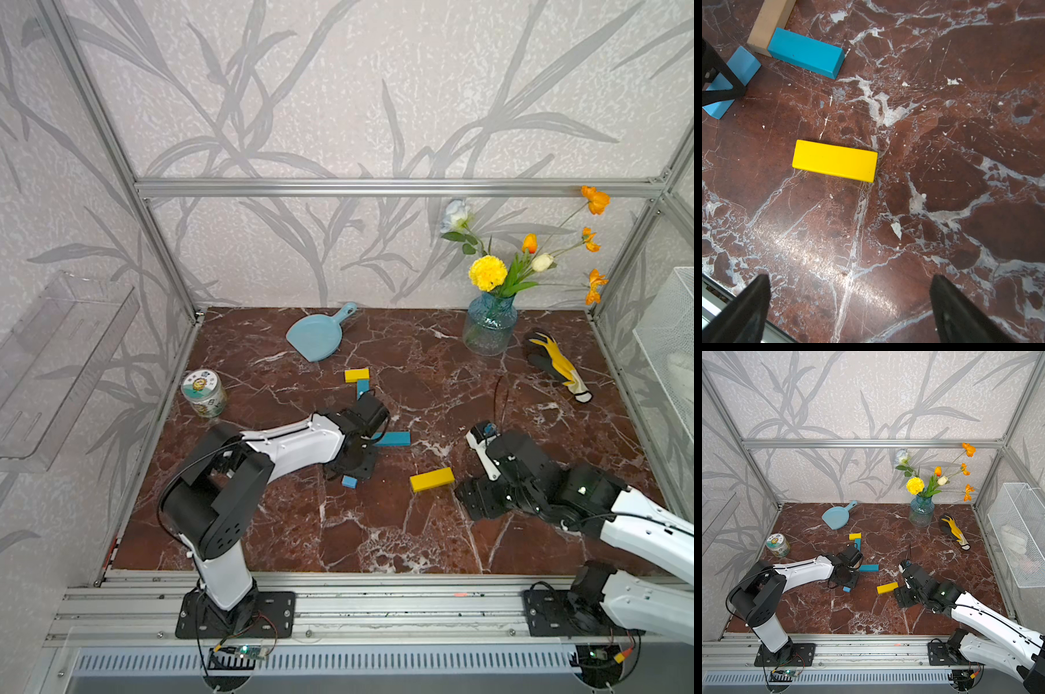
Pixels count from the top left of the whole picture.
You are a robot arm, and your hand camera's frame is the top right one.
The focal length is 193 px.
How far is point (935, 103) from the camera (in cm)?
21.1
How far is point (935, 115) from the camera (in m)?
0.210
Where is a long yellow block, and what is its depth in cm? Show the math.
Position in the image: (834, 160)
Endpoints: (794, 153), (876, 167)
Span in pixels = sqrt((876 - 794)^2 + (167 - 153)^2) = 83 px
Physical span ≈ 9.1 cm
Depth = focal length * physical span / span in pixels = 193 * 9.1 / 83 = 21.2 cm
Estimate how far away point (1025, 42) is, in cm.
20.3
